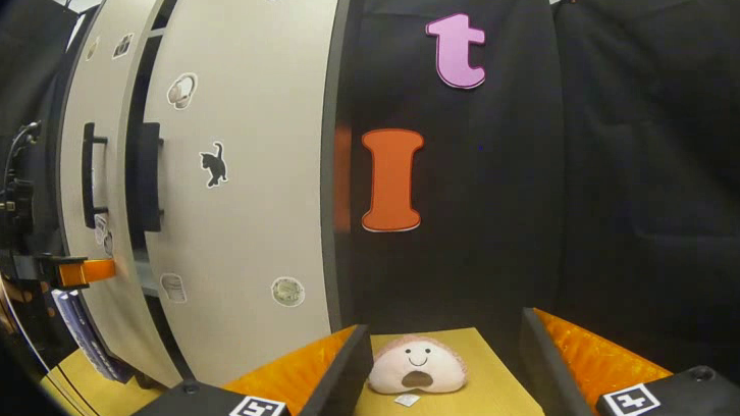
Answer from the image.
camera range to the pink plush face toy located at 417,365: 639 millimeters
dist the pink plush face toy located at 417,365 to the black cloth wall located at 701,147: 910 millimeters
more remote of the spot at pixel 523,130 and the spot at pixel 251,165: the spot at pixel 523,130
lens-to-spot at pixel 333,408 distance: 94 millimeters
